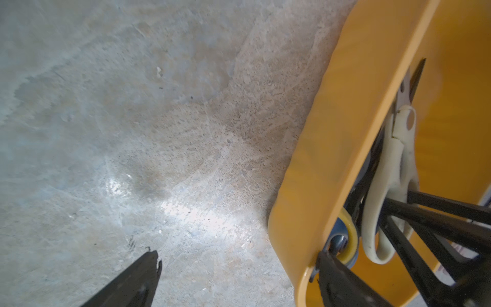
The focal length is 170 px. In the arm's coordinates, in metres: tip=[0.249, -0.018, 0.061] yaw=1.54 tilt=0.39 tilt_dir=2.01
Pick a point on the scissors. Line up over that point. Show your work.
Scissors: at (396, 178)
Spot straight below the gripper: (218, 209)
Error right in the picture ~ 0.130 m
Error up in the picture ~ 0.025 m
Picture right, in the arm's axes = (cos(yaw), sin(yaw)) = (cos(1.54), sin(1.54)) = (0.031, 1.000)
Picture up, in the arm's axes = (-sin(yaw), cos(yaw)) = (-1.000, 0.031)
Move = error right * picture right + error up * picture up = 0.130 * (0.031, 1.000) + 0.025 * (-1.000, 0.031) = (-0.021, 0.131) m
Target = tip + move = (0.249, -0.018) + (-0.021, 0.131) = (0.228, 0.113) m
Length of the move = sqrt((-0.021)**2 + 0.131**2) = 0.133 m
Already lined up (within 0.02 m)? 0.133 >= 0.02, so no
